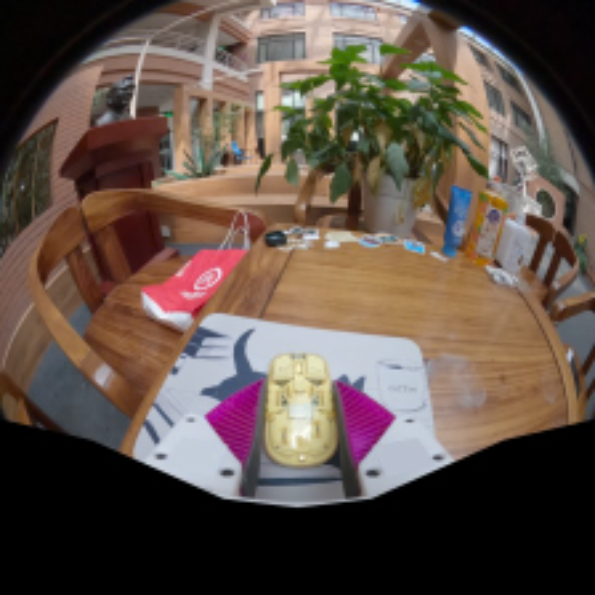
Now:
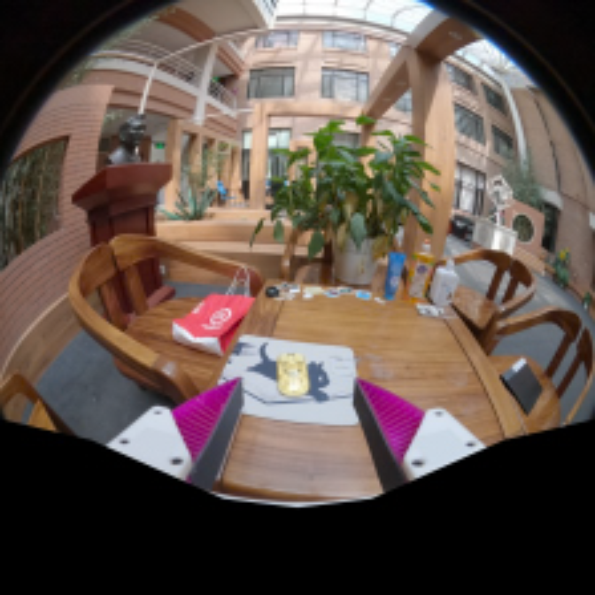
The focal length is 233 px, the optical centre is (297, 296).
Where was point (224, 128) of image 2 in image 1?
[235, 91]
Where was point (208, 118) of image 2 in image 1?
[216, 81]
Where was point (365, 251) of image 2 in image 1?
[404, 194]
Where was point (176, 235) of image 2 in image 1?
[182, 193]
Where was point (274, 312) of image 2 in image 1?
[276, 269]
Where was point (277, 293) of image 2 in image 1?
[283, 240]
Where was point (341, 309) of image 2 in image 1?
[386, 266]
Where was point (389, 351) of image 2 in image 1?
[474, 347]
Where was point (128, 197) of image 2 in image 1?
[116, 156]
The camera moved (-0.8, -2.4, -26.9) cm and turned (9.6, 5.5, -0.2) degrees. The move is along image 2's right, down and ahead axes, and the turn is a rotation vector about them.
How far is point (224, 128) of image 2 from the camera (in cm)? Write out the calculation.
Match in image 1: (235, 91)
Lens distortion: too large to triangulate
Depth by eye ≈ 552.5 cm
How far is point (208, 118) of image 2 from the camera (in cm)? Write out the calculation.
Match in image 1: (216, 81)
Lens distortion: too large to triangulate
Depth by eye ≈ 459.6 cm
